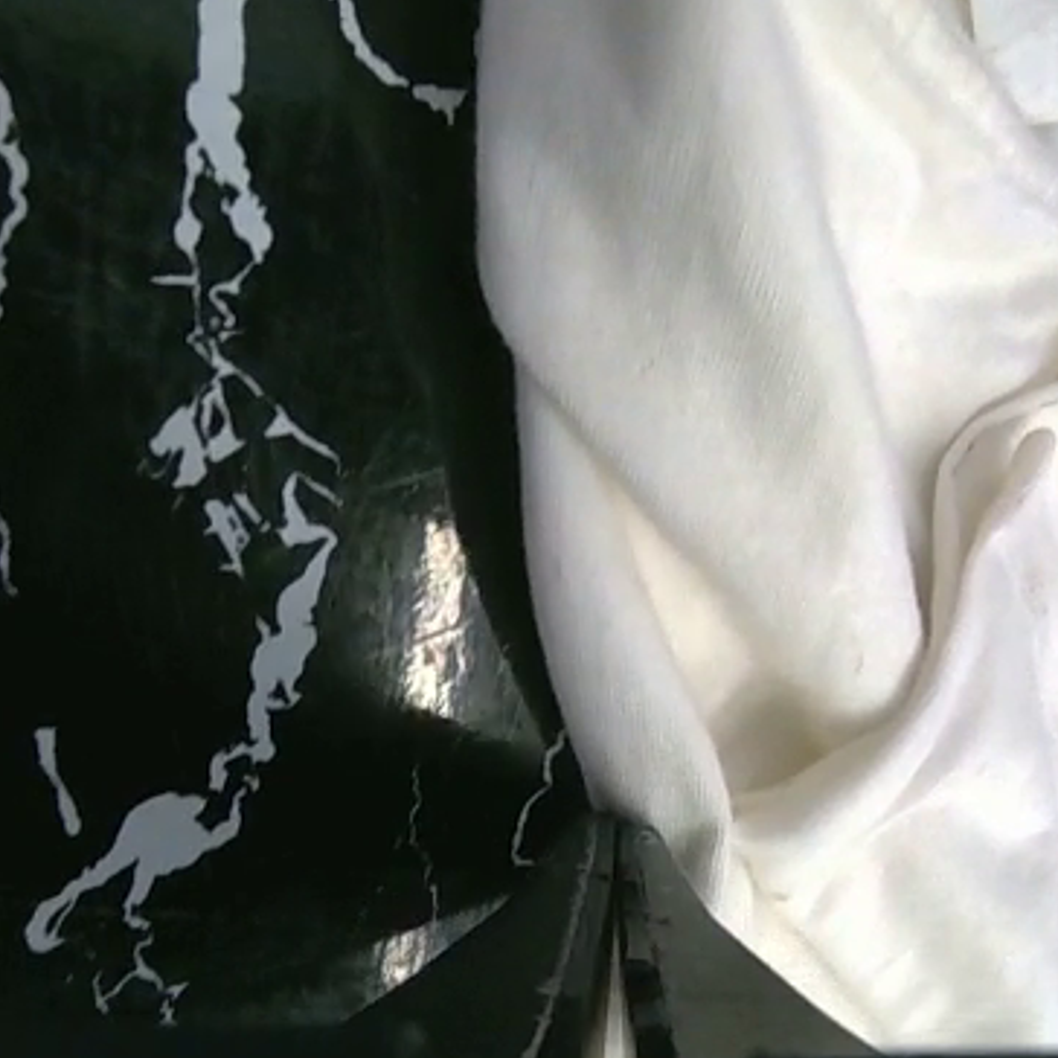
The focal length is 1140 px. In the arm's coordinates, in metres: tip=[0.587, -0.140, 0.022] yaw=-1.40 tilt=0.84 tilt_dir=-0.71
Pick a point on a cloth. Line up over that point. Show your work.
Cloth: at (940, 405)
Going straight down, the gripper lands at: (588, 828)
Error right in the picture ≈ 0.060 m
Error up in the picture ≈ 0.053 m
Picture right, in the arm's axes = (cos(yaw), sin(yaw)) = (cos(-1.40), sin(-1.40)) = (0.170, -0.985)
Picture up, in the arm's axes = (-sin(yaw), cos(yaw)) = (0.985, 0.170)
Move = error right × picture right + error up × picture up = 0.060 × (0.170, -0.985) + 0.053 × (0.985, 0.170) = (0.062, -0.050) m
New position = tip + move = (0.587, -0.140) + (0.062, -0.050) = (0.649, -0.190) m
Distance to move = √(0.062² + (-0.050)²) = 0.080 m
Lined up to begin with (within 0.02 m)? 0.080 ≥ 0.02, so no
